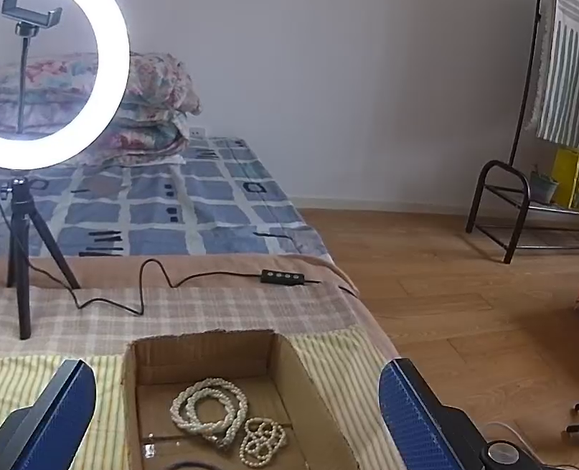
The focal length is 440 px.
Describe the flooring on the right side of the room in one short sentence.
The floor is brown wood or wood-look planks.
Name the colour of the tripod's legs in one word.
Black
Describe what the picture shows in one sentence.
Two gripper fingers frame an open cardboard box holding strands of pearl-like beads, with a lit ring light on a tripod, folded floral bedding and a black metal rack in the room behind.
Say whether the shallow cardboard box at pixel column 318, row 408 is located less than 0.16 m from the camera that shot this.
No
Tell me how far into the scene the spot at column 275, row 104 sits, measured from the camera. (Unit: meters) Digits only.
1.73
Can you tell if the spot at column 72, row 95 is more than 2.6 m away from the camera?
No
